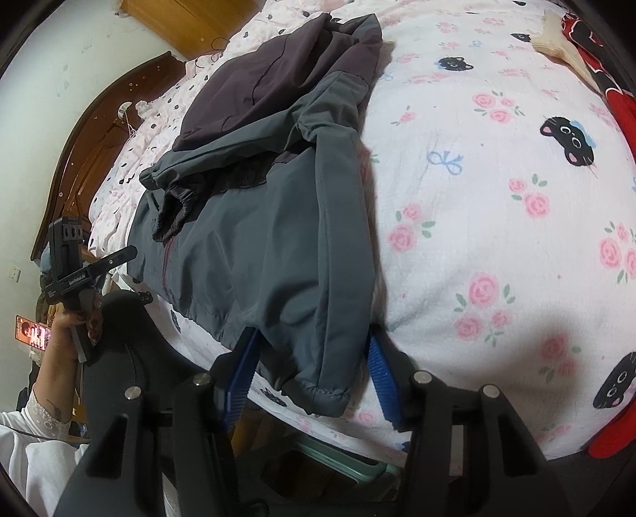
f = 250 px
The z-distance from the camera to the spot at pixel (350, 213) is 10.3 centimeters.
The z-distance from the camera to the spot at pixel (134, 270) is 25.6 centimeters.
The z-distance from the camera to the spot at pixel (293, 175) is 11.5 centimeters.
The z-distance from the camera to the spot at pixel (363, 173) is 11.8 centimeters.
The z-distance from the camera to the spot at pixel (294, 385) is 10.8 centimeters.
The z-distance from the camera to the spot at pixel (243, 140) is 14.0 centimeters.
